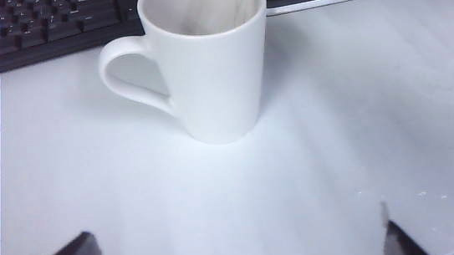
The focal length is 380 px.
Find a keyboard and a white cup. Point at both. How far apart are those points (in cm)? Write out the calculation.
Keyboard: pixel (58, 15), depth ≈ 40.3 cm
White cup: pixel (209, 58), depth ≈ 24.4 cm
Gap across the image ≈ 19.4 cm
Depth gap = 40.3 - 24.4 = 15.9 cm
Distance = sqrt(gap across the image^2 + depth gap^2) = sqrt(19.4^2 + 15.9^2) = 25.1 cm
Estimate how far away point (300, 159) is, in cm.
31.6
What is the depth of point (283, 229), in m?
0.28
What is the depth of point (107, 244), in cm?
26.8
